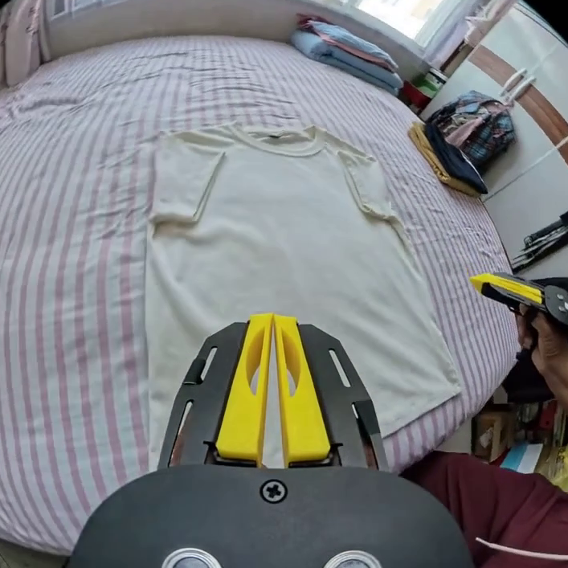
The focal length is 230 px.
the depth at the spot at (x=279, y=294)? No need to be exact. Answer: Approximately 353 millimeters.
am i right that the spot at (x=308, y=420) is further from camera than the spot at (x=358, y=233)
Answer yes or no. Answer: no
For this image, is the spot at (x=431, y=298) less than 1200 millimeters away from the camera? Answer yes or no. Answer: yes
Guess how far the spot at (x=272, y=425) is from the lens. No need to be exact. Answer: Looks like 274 millimeters.
From the spot at (x=431, y=298), how far is the spot at (x=308, y=420)? No need to be exact. Answer: Roughly 547 millimeters in a straight line.
The spot at (x=395, y=453) and the spot at (x=117, y=156): which of them is farther from the lens? Answer: The spot at (x=117, y=156), by depth.
How much distance lies between the spot at (x=395, y=453) and the spot at (x=358, y=233), point to point? No need to be exact. Answer: I'd say 429 millimeters.
